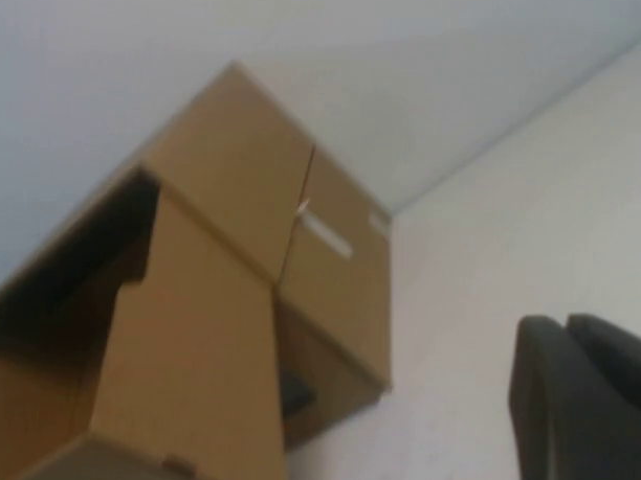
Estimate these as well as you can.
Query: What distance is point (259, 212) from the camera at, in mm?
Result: 545 mm or so.
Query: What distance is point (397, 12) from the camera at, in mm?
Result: 702 mm or so.
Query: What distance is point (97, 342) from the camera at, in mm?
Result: 643 mm or so.
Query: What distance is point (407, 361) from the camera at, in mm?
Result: 558 mm or so.
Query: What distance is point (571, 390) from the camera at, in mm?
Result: 86 mm or so.
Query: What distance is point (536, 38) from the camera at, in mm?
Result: 720 mm or so.
